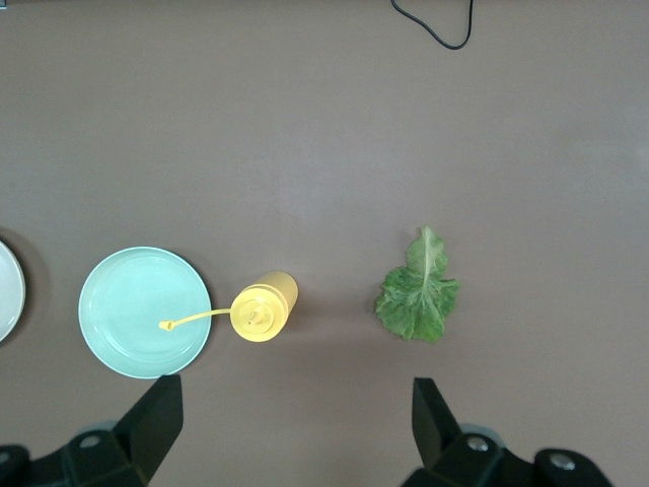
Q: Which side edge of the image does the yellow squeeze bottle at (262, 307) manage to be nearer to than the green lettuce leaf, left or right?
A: left
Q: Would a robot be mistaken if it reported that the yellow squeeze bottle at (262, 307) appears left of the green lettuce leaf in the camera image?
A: no
